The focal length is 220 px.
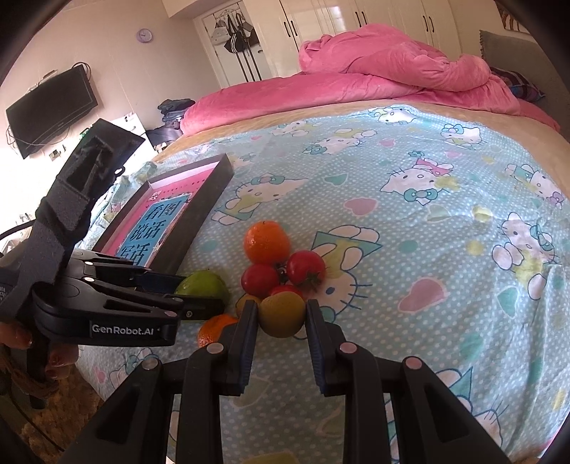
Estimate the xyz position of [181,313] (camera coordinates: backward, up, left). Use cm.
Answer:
(-12.6, -4.1, 6.5)

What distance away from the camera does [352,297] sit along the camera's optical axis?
0.511 ft

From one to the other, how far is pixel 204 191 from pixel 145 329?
0.765 feet

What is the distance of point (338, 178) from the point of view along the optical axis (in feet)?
0.86

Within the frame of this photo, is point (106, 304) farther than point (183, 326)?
No

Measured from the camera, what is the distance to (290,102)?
60.4 centimetres

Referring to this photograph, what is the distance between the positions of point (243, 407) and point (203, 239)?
0.626ft

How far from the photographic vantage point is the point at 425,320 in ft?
0.39

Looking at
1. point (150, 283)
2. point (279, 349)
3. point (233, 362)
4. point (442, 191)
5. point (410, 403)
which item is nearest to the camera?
point (410, 403)

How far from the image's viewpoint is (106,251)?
1.020ft

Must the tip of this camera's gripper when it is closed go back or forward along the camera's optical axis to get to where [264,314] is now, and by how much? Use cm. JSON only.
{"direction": "back", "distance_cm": 2.0}

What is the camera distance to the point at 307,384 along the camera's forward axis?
4.63 inches

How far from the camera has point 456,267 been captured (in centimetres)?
13.3

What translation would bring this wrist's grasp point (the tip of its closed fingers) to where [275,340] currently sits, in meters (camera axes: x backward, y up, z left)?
(-0.021, -0.029, 0.007)

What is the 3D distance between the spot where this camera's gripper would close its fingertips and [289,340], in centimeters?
3.4

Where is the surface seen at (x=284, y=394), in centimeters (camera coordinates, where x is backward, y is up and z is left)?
(-11.6, -9.1, -0.1)

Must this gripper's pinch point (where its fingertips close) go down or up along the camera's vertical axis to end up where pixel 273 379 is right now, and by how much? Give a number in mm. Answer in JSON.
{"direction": "down", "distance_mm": 49}

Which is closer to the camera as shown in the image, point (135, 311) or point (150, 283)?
point (135, 311)

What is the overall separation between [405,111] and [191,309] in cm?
50.0

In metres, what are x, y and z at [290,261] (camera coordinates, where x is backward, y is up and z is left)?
(-0.175, -0.010, -0.006)

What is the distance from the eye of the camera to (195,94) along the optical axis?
85.42 inches

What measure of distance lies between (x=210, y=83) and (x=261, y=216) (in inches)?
132.73

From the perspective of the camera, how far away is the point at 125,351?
17.0 cm

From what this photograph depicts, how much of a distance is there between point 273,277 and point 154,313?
3.83 inches

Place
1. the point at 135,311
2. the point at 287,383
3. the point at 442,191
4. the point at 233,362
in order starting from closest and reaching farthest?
the point at 233,362 → the point at 135,311 → the point at 287,383 → the point at 442,191

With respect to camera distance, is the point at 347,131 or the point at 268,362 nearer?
the point at 268,362
